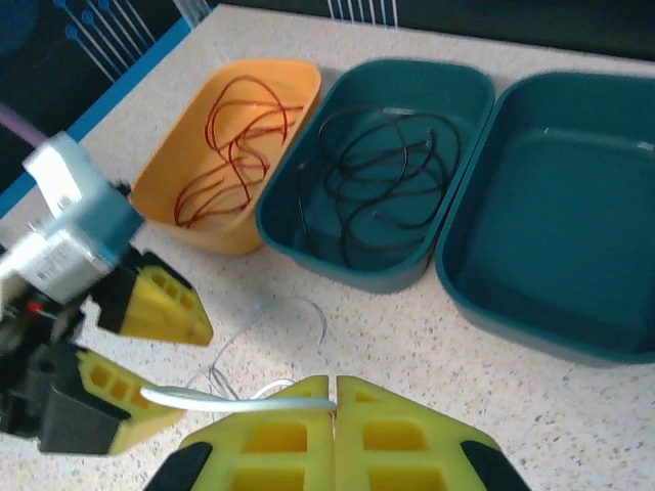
How far is it from the surface at (603, 359) over to the orange tub at (220, 233)? (Unit: millimetres) A rough figure will do.
304 millimeters

How much further away from here is the surface at (526, 329) than the surface at (103, 236)? (Unit: millimetres) A rough figure will do.
81 millimeters

Out of the orange tub at (220, 233) and the surface at (603, 359), which one is the farther away?
the orange tub at (220, 233)

